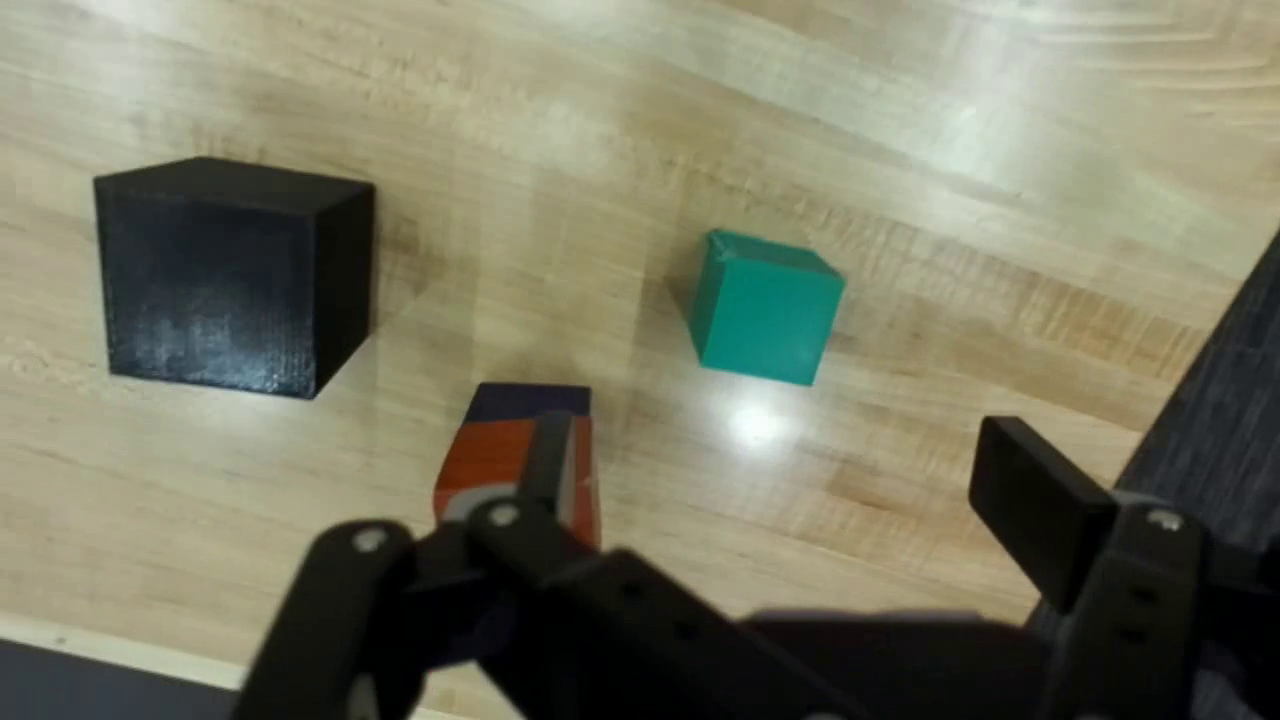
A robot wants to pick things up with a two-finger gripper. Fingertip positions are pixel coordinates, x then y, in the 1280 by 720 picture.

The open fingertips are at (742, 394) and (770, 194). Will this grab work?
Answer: Yes

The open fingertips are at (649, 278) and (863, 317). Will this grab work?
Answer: Yes

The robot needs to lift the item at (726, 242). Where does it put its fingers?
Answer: [[662, 259], [848, 337]]

